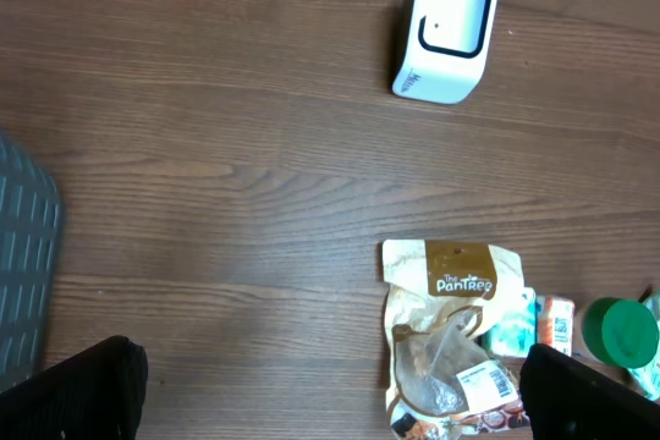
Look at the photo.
**Question:** How far to the left or right of where the gripper is pointing is the green lid?
**Answer:** right by 280 millimetres

**Question:** fingertips to the grey basket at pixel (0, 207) under 410 millimetres?
**Answer:** yes

**Question:** Tell me the along-axis distance from the gripper's tips to the green lid.
**Answer:** 228 millimetres

